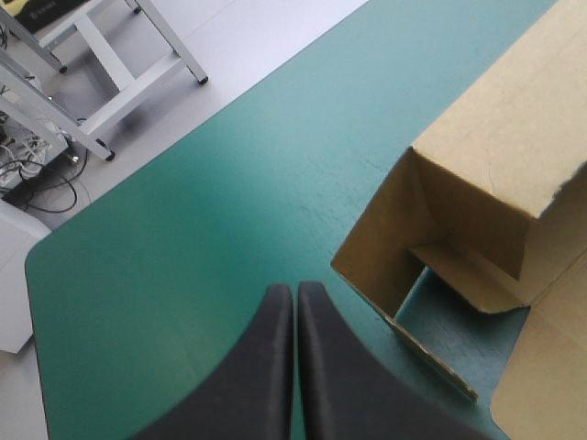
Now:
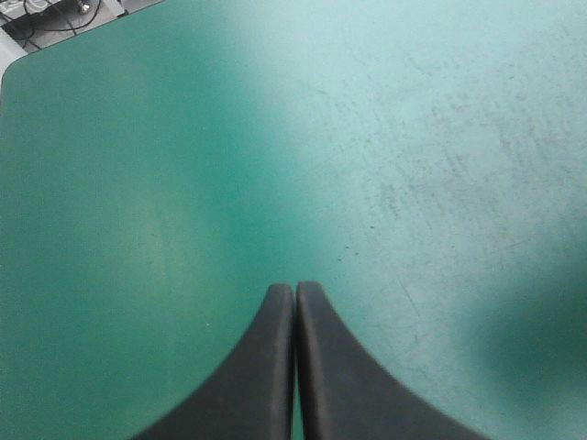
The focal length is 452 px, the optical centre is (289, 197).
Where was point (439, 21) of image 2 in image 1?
[381, 123]
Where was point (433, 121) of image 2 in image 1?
hidden
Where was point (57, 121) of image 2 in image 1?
[82, 293]
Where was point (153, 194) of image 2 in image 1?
[182, 339]
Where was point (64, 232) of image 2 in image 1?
[112, 396]
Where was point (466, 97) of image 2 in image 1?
hidden
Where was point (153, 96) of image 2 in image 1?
[161, 248]
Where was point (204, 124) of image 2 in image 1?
[210, 262]
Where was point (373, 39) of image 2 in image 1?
[332, 151]
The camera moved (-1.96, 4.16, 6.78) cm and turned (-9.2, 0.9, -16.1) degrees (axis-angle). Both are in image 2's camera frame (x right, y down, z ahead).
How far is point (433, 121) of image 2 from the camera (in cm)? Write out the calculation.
Match in image 1: hidden, so can't triangulate
Estimated depth ≈ 45.1 cm
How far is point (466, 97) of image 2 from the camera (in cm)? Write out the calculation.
Match in image 1: hidden, so can't triangulate
Estimated depth ≈ 45.4 cm
